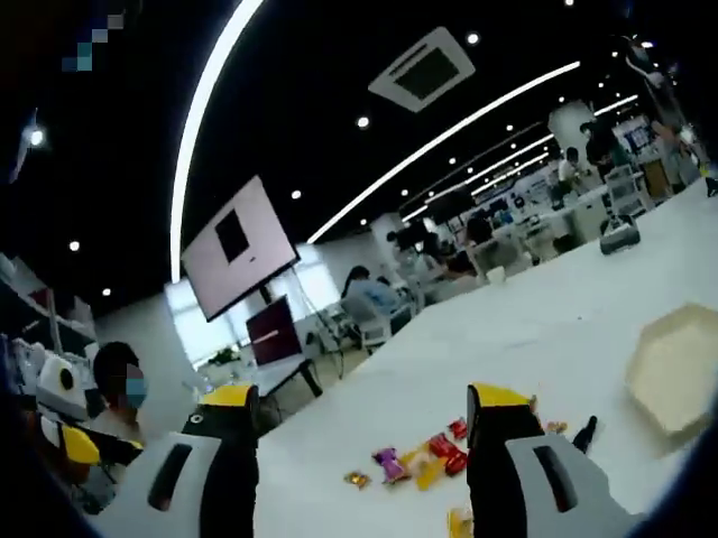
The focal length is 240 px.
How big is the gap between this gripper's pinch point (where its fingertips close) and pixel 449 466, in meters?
0.22

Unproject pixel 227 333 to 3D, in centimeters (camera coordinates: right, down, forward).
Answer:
(-254.9, 104.4, 387.9)

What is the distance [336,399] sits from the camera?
2.022 feet

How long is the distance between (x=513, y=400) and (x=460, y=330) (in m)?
0.65

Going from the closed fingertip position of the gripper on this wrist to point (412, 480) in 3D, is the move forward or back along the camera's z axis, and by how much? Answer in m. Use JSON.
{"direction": "forward", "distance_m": 0.093}

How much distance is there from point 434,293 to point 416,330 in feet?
5.05

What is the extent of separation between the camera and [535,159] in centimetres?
412.7

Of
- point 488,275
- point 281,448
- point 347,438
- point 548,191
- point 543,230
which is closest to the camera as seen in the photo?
point 347,438

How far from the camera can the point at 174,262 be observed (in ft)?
8.96

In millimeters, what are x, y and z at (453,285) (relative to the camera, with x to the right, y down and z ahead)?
(948, 75, 2359)

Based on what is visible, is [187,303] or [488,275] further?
[187,303]

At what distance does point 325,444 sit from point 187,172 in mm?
2241

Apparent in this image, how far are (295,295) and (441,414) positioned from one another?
514.0 cm

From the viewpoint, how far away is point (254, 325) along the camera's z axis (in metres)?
0.97

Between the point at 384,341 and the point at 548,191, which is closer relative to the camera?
the point at 384,341

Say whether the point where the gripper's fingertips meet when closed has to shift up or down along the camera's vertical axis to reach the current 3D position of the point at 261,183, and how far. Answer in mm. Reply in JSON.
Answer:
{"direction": "up", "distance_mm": 383}

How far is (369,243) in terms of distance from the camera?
5.58m

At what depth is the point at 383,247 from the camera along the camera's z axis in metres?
5.49

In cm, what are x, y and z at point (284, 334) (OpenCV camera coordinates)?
(-29.9, 21.6, 85.9)

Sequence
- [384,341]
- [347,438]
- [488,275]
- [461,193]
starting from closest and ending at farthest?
[347,438] → [488,275] → [384,341] → [461,193]

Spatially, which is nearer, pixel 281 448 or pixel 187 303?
pixel 281 448

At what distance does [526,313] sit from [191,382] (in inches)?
184.11

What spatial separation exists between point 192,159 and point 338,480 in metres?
2.27

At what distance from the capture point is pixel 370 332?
2196 millimetres

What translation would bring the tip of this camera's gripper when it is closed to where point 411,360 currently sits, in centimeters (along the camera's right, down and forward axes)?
(12.9, 18.3, 52.3)

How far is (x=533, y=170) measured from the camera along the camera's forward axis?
4.26 m

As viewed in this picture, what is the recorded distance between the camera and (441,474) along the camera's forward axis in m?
0.21
